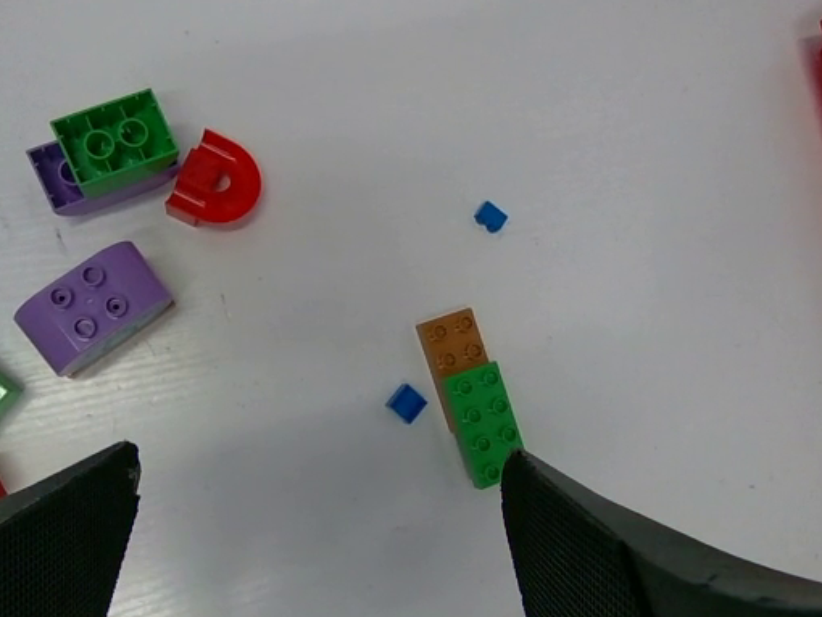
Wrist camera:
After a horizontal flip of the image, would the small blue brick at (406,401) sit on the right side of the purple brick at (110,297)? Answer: no
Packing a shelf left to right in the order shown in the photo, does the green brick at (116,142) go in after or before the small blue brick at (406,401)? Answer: before
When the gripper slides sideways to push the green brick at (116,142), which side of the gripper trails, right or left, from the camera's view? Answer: right
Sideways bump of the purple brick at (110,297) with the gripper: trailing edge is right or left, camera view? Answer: right
